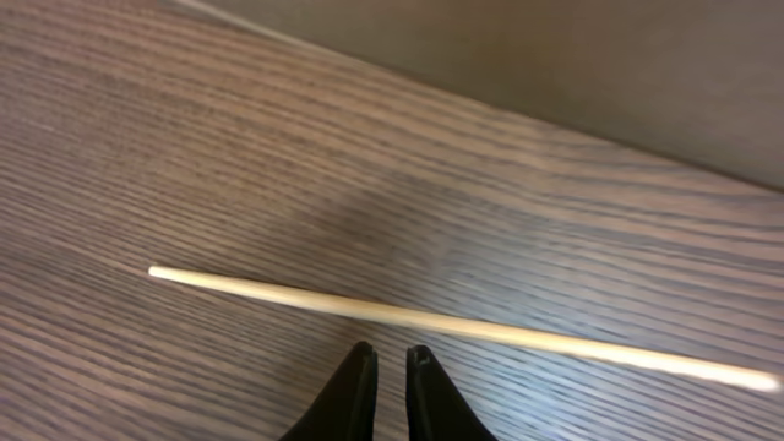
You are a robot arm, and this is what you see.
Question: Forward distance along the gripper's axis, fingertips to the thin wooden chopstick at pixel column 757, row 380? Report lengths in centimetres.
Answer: 3.5 cm

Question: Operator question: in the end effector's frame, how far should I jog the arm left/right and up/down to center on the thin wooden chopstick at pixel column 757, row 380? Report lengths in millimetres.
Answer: right 135 mm; down 45 mm

